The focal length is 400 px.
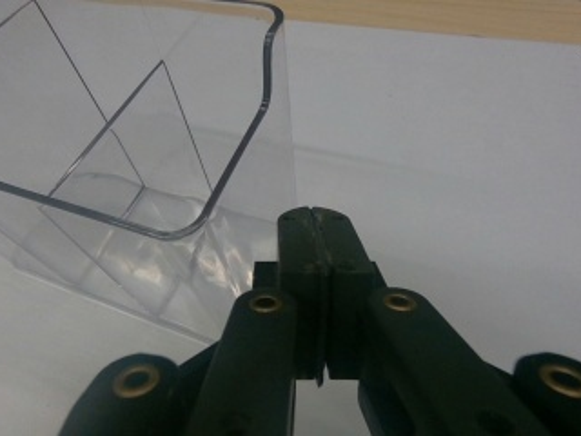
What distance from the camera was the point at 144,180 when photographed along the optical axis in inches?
7.98

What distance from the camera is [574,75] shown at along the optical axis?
0.726 ft

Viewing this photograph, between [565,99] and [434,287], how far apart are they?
0.14 m

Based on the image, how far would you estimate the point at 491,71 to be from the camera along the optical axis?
0.23 metres

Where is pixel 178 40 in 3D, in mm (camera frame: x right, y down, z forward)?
(-71, -113, 248)

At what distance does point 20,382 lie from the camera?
0.15 m

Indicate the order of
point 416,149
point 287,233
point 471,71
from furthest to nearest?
1. point 471,71
2. point 416,149
3. point 287,233

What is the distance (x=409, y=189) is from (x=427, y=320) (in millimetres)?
128

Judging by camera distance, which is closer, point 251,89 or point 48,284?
point 48,284

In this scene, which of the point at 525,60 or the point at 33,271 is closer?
the point at 33,271

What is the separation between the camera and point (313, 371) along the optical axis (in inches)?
3.28

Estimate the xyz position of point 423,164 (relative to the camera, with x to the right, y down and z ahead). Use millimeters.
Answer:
(65, -26, 195)

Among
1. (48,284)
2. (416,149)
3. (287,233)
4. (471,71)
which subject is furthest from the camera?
(471,71)

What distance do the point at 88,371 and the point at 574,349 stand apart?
0.591 ft

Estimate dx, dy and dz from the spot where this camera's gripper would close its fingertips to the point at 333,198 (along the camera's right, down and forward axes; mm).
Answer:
(16, -15, 75)

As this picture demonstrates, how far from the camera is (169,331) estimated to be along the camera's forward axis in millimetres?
157

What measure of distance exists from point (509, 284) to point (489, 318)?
1.8 centimetres

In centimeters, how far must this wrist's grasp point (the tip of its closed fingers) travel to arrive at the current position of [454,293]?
7.8

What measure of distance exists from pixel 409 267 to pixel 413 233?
1.7cm

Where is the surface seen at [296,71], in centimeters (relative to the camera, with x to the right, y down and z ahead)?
(0.4, -9.0, 24.4)

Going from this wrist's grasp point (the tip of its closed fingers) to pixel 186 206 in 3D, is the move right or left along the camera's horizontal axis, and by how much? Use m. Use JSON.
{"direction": "left", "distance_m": 0.055}

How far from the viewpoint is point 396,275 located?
0.16 metres

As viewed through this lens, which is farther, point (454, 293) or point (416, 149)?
point (416, 149)

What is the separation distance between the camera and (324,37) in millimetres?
262

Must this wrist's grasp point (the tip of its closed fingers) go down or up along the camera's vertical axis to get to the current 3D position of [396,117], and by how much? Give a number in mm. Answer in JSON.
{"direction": "up", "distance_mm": 61}

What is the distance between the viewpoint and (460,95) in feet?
0.72

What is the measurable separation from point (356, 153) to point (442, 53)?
0.10 metres
